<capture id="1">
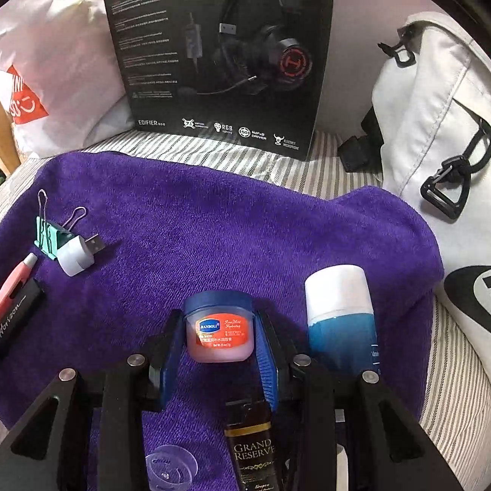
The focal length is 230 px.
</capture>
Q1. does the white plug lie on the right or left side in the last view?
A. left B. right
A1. A

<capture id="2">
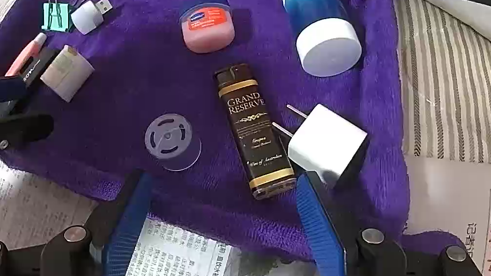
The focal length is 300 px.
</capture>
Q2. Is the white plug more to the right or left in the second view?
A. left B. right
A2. B

